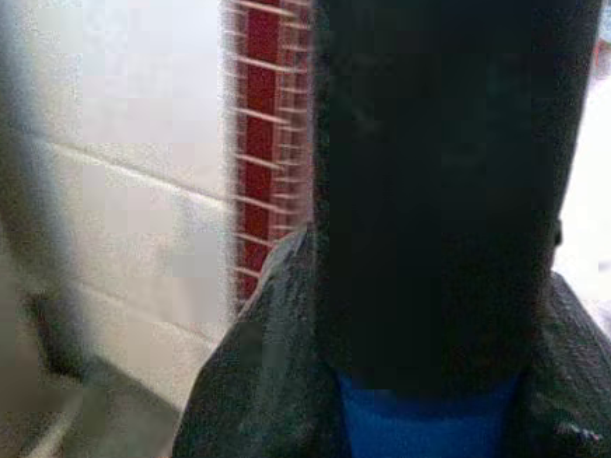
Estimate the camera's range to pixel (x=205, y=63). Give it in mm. 516 mm
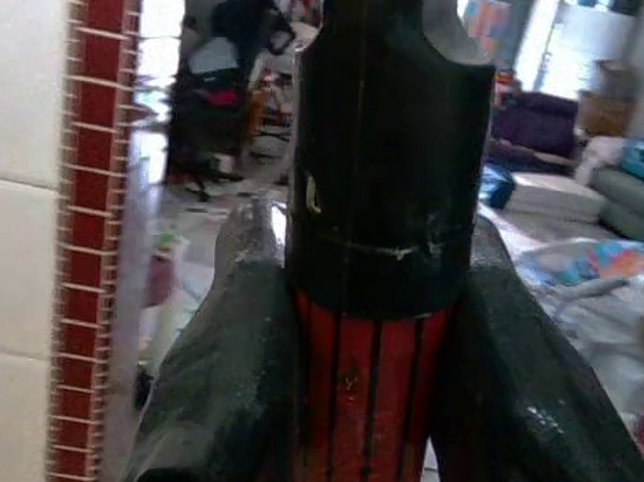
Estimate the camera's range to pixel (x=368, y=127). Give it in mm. 60 mm
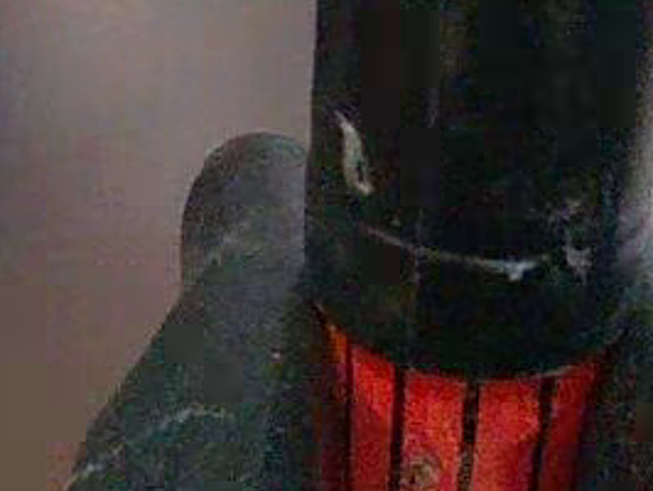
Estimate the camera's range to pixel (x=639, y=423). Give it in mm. 66 mm
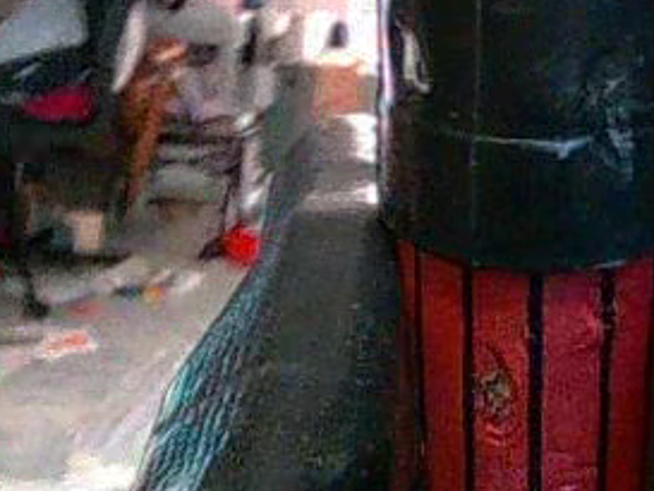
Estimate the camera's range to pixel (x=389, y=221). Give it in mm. 74 mm
